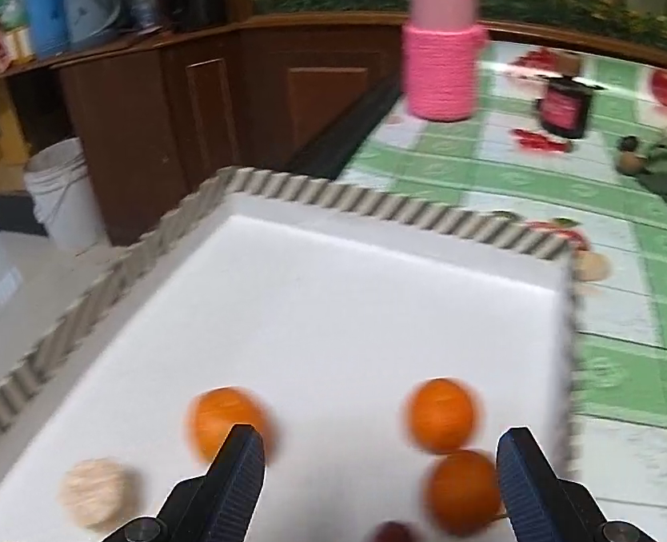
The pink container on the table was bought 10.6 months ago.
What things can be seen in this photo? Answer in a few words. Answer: Orange fruits, pale round piece, white tray, pink container, patterned tablecloth, white bucket
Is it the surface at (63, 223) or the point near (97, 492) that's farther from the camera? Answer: surface at (63, 223)
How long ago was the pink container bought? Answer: The pink container was bought 10.6 months ago.
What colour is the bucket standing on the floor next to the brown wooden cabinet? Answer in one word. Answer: White
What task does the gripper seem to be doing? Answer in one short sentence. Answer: It seems to be getting ready to pick up small round items from a white tray.
